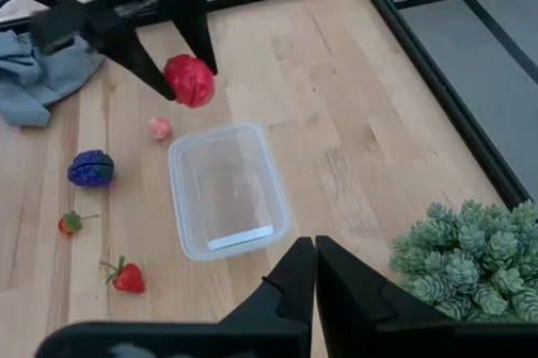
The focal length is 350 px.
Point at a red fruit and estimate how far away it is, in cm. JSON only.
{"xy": [187, 72], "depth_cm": 30.5}
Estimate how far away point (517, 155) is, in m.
1.438
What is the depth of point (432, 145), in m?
0.471
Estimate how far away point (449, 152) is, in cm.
46.3
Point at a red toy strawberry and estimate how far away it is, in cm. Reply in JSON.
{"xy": [125, 279], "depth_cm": 38.0}
